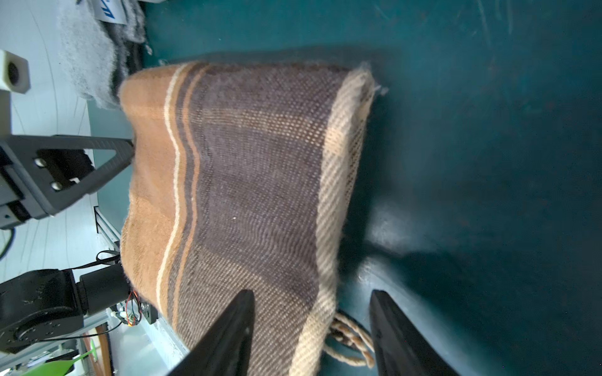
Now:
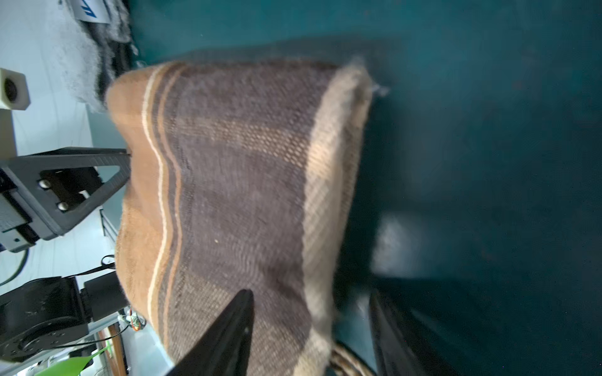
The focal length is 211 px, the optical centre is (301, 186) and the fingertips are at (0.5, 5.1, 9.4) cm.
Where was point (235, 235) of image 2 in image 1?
[253, 211]
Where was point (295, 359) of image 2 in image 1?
[303, 318]
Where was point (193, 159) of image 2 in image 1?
[216, 145]
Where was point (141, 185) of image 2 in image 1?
[153, 175]
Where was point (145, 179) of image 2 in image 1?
[159, 168]
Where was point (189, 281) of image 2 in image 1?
[203, 258]
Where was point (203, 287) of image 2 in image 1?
[217, 263]
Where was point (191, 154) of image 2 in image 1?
[215, 141]
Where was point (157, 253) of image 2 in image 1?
[168, 238]
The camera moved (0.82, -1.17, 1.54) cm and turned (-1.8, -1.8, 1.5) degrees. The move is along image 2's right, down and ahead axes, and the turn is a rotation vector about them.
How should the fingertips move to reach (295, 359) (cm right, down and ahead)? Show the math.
In image 1: (303, 318)
Lens distortion: small
Corrected for the turn = (303, 318) rotated by (1.8, 1.8, -1.5) degrees = (313, 309)
Parallax in y = 309 - 359 = -50 px
Pixels from centre = 309 - 186 = 123 px
Depth = (focal length * move down - pixels from centre * move ahead) / parallax = (211 * (-1.17) - 123 * 1.54) / (-50) = (-246.87 - 189.42) / (-50) = -436.29 / (-50) = 8.7 cm
Right of the camera ~ -0.3 cm
Down from the camera ~ 6.7 cm
Offset = (right, down, depth) - fingertips = (-0.3, 6.7, 8.7) - (0.5, 5.1, 9.4) = (-0.8, 1.6, -0.7) cm
Between the fingers? maybe
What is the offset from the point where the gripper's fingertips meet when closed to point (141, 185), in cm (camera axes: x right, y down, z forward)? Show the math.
In image 1: (153, 175)
Lens distortion: small
Corrected for the turn = (153, 175) rotated by (1.8, 1.8, -1.5) degrees = (162, 172)
Parallax in x = 162 - 141 = 21 px
Pixels from centre = 162 - 301 = -139 px
Depth = (focal length * move right - pixels from centre * move ahead) / parallax = (211 * 0.82 - (-139) * 1.54) / 21 = (173.02 - (-214.06)) / 21 = 387.08 / 21 = 18.4 cm
Right of the camera = (x - centre x) * depth / focal length = (141 - 301) * 18.4 / 211 = -14.0 cm
Down from the camera = (y - centre y) * depth / focal length = (185 - 186) * 18.4 / 211 = -0.1 cm
Offset = (right, down, depth) - fingertips = (-14.0, -0.1, 18.4) - (0.5, 5.1, 9.4) = (-14.5, -5.2, 9.0) cm
Between the fingers? no
